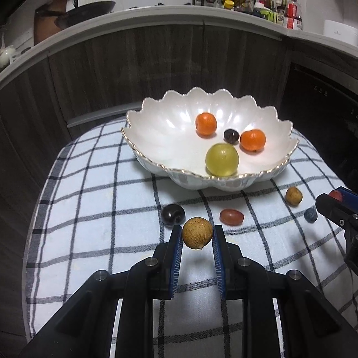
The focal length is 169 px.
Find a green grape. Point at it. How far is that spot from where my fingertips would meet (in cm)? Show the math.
Where the fingertips would meet: at (197, 231), depth ≈ 13.1 cm
Green grape: at (222, 160), depth ≈ 22.0 cm
Forward = object depth − fingertip depth = 22.0 − 13.1 = 8.9 cm
Right of the fingertips ≈ 3.3 cm
Down from the fingertips ≈ -7.1 cm
Distance = √(forward² + right² + down²) = √(8.9² + 3.3² + (-7.1)²) = 11.9 cm
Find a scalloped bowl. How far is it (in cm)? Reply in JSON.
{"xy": [155, 121], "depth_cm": 30.6}
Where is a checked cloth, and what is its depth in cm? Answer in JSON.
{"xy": [94, 193], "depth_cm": 22.1}
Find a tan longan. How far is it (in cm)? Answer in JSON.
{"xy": [198, 233], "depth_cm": 11.1}
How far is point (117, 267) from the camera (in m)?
0.157
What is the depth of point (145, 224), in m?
0.197
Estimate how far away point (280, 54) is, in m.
0.510
